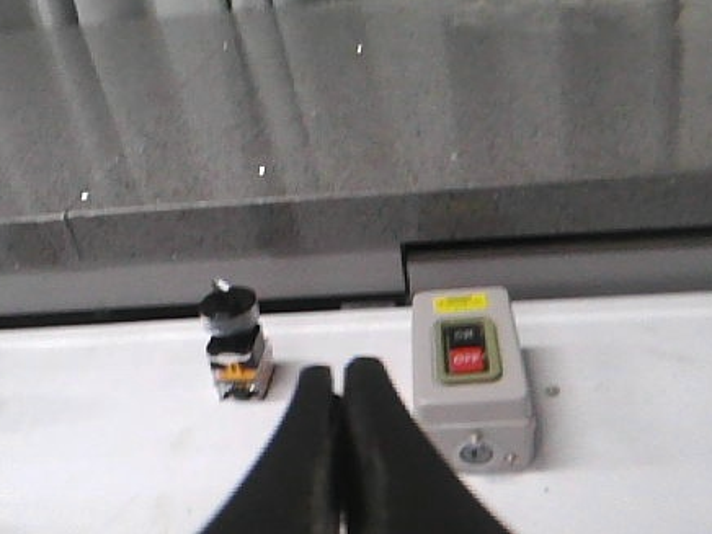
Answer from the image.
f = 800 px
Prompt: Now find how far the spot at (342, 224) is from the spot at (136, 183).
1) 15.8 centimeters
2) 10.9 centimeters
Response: 1

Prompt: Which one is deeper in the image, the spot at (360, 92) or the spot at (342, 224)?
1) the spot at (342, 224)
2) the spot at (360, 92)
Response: 2

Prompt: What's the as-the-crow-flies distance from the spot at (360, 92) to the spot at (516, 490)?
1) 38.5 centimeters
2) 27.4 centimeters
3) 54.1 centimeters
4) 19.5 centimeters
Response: 1

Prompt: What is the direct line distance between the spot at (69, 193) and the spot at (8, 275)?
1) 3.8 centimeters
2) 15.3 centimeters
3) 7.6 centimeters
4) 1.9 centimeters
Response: 3

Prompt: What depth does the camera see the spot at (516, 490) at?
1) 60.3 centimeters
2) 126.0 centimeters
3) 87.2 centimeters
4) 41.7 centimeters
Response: 4

